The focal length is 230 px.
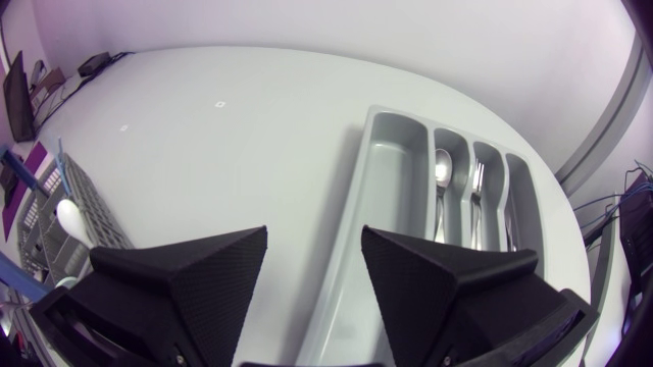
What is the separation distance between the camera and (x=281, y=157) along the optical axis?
1.046ft

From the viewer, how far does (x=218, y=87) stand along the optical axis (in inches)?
17.00

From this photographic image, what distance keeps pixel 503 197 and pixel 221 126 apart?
1.449 feet

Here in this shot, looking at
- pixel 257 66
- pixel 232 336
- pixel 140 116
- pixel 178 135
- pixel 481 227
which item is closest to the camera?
pixel 232 336

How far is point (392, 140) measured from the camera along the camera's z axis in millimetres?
327

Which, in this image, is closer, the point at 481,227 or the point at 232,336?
the point at 232,336

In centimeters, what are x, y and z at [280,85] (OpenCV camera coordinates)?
(-7.3, -17.1, 43.2)

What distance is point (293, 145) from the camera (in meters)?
0.334

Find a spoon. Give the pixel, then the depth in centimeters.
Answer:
(440,168), 28.7 centimeters

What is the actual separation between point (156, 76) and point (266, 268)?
59.0 cm

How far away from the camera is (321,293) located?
173mm

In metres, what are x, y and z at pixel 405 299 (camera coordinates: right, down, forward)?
(0.032, 0.046, 0.070)

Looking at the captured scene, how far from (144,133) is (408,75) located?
22.80 inches

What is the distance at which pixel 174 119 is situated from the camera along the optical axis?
0.371 m

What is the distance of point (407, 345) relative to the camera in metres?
0.063

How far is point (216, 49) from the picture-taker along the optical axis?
56.1cm

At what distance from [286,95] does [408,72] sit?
0.303 meters

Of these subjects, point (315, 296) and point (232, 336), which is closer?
point (232, 336)
